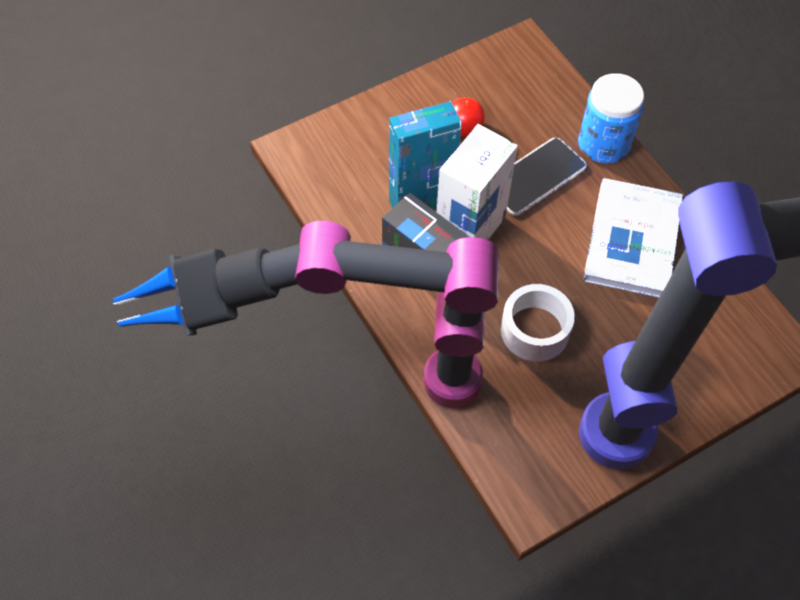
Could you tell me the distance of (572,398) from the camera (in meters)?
1.469

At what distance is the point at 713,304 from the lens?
1087 mm

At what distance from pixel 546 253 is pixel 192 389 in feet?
2.959

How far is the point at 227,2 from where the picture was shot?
8.904 feet

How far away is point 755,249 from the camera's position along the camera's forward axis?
0.986m

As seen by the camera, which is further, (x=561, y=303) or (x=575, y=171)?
(x=575, y=171)

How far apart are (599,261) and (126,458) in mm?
1048

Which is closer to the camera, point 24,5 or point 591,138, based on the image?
point 591,138

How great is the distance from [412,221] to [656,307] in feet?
1.504

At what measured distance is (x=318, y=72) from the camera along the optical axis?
2603mm

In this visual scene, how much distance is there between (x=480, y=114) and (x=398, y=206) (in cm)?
23.2

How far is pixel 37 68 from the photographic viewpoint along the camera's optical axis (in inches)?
102.27

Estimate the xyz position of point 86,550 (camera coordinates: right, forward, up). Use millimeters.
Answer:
(-581, 2014, -465)

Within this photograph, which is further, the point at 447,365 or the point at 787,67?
the point at 787,67

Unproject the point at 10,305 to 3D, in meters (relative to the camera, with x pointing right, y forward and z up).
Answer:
(-0.815, 2.272, -0.012)

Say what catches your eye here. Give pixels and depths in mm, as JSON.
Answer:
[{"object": "phone", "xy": [542, 174], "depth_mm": 1647}, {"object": "box", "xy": [477, 183], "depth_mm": 1433}]

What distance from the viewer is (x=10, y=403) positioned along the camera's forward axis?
216.0cm

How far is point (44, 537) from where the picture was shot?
202.5 centimetres
